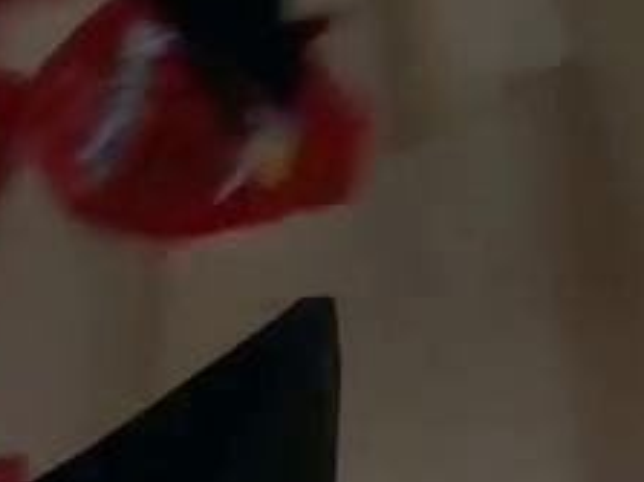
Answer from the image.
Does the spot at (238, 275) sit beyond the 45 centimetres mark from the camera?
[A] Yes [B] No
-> [B] No
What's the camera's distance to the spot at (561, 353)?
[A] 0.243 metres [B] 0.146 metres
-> [A] 0.243 metres
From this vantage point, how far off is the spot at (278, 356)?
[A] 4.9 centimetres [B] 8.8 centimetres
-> [B] 8.8 centimetres
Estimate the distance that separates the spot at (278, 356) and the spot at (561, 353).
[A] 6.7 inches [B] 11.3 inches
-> [A] 6.7 inches
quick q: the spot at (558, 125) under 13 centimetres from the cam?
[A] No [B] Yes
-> [A] No
